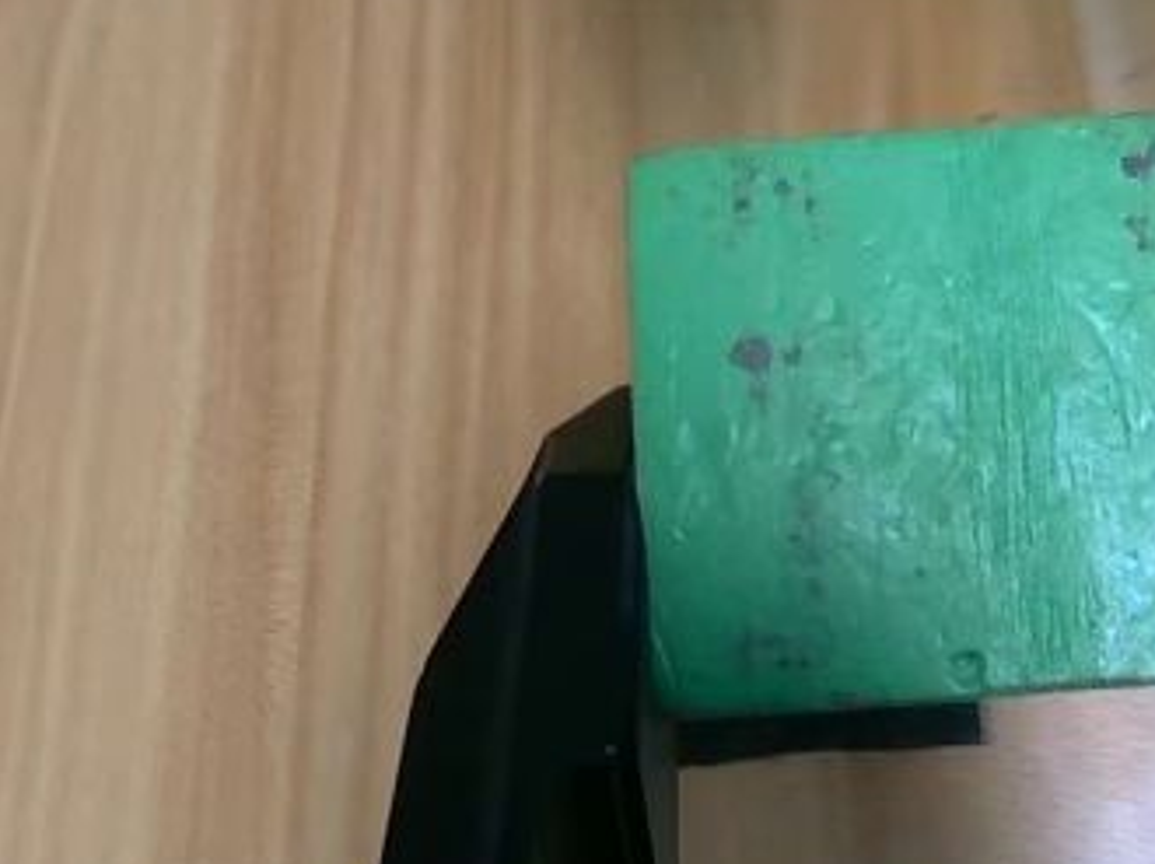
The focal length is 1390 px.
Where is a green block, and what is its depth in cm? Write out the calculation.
Position in the image: (932, 414)
Edge pixels: (911, 134), (956, 696)
Size in the image = √((956 − 911)² + (696 − 134)²) = 564 px
Real size ≈ 4.3 cm
Distance from the camera = focal length × real size / size in the image = 1390 × 4.3 / 564 = 10.6 cm
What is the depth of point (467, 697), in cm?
9.0
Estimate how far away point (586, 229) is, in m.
0.242
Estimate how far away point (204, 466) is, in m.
0.233
